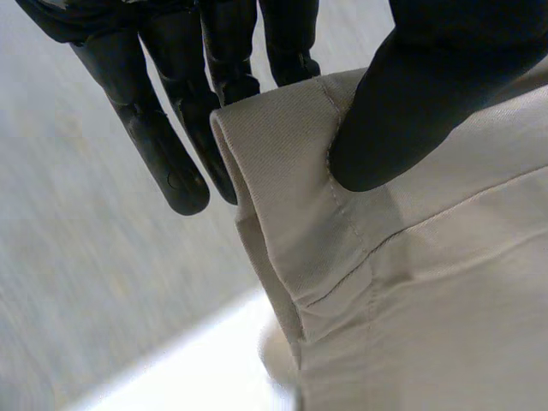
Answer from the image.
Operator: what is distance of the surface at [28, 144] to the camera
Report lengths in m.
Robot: 0.534 meters.
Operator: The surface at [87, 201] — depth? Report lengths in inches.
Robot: 22.1 inches.
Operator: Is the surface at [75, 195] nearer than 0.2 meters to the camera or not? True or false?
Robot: False.
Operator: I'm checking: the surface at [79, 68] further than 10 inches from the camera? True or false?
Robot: True.
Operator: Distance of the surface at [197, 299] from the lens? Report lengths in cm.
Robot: 61.7 centimeters.
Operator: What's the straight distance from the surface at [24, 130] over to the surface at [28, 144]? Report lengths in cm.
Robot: 2.2 centimeters.
